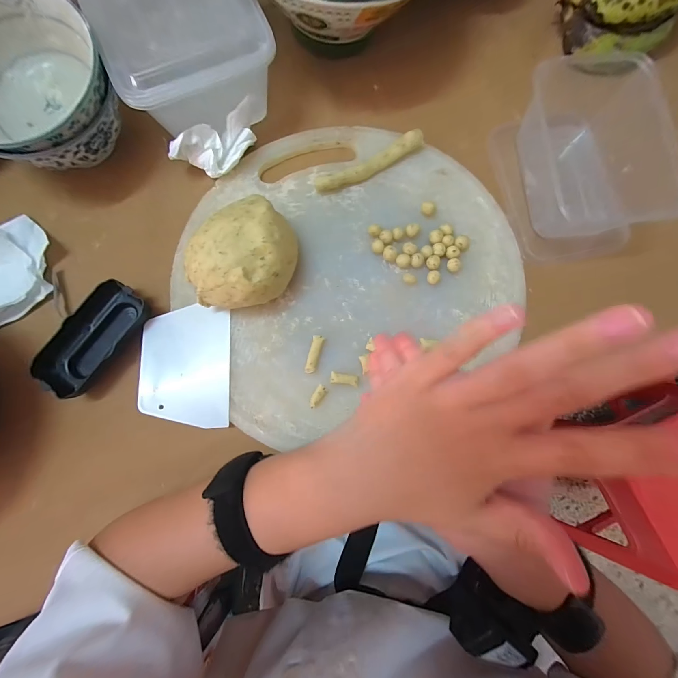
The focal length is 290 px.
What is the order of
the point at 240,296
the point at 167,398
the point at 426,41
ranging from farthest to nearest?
the point at 426,41 > the point at 167,398 > the point at 240,296

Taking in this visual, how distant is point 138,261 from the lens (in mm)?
316

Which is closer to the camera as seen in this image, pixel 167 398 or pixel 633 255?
pixel 167 398

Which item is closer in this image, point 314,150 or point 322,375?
point 322,375

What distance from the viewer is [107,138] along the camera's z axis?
29.1 cm

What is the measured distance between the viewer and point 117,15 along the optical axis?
262 millimetres

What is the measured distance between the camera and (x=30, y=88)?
11.57 inches

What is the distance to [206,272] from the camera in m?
0.241

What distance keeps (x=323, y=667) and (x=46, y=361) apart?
0.326 metres

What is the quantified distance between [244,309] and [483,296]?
0.240 meters

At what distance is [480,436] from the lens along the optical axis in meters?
0.138

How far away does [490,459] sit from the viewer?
137 millimetres

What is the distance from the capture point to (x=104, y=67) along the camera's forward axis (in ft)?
0.849

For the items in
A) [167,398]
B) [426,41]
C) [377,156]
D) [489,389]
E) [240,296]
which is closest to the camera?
[489,389]

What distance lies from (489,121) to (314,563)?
53.0cm

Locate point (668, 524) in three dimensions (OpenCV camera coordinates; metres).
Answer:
(0.559, 0.315, 0.499)

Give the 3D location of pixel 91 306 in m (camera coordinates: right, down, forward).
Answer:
(-0.238, -0.031, 0.282)

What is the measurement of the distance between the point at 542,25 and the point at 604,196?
241 mm

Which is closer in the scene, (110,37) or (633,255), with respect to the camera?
(110,37)

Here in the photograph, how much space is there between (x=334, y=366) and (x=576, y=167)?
1.130 feet

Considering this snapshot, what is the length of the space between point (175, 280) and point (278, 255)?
0.124 metres

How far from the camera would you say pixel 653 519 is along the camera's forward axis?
0.503 meters

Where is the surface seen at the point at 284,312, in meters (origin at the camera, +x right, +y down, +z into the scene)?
(-0.054, -0.027, 0.293)
